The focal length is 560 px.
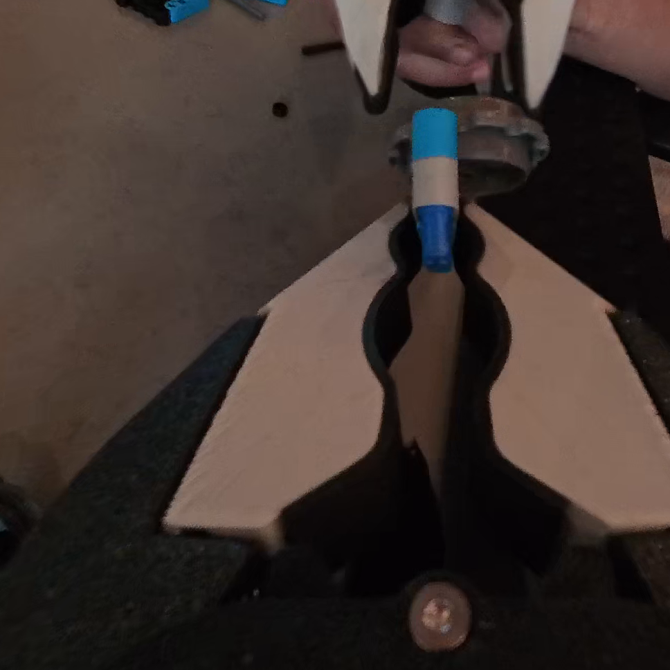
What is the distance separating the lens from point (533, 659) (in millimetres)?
51

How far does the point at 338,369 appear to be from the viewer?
0.09m

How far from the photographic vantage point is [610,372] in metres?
0.08

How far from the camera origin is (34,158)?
25.2 cm

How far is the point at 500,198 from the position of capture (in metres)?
0.25

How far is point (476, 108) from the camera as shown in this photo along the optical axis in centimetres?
11.5
